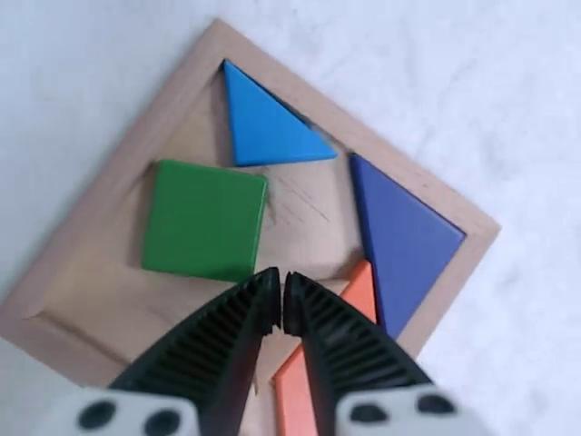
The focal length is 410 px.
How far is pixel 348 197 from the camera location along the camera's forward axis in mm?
148

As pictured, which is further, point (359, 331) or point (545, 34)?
point (545, 34)

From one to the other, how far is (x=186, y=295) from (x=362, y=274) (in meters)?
0.061

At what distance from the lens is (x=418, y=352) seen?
140 mm

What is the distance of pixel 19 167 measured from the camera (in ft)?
0.458

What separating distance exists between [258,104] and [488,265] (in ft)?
0.334

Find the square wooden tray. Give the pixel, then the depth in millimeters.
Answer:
(123,169), 141 millimeters

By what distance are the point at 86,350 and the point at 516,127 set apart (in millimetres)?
171

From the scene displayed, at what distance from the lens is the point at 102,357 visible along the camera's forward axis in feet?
0.453

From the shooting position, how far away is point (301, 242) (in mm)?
146

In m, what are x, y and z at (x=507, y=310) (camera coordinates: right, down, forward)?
(0.082, 0.036, 0.153)

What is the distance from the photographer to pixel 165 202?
0.448 ft

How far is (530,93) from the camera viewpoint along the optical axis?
15.5 centimetres

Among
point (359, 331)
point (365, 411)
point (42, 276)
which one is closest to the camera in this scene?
point (365, 411)

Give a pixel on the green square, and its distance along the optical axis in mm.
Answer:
[203,219], 137 mm

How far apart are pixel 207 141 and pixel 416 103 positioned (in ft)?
0.252

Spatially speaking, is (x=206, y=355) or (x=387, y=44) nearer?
(x=206, y=355)

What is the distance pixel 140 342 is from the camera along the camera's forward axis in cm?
14.0

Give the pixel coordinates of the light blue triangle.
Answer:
(268, 123)

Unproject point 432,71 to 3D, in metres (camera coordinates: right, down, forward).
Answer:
(0.054, -0.052, 0.151)
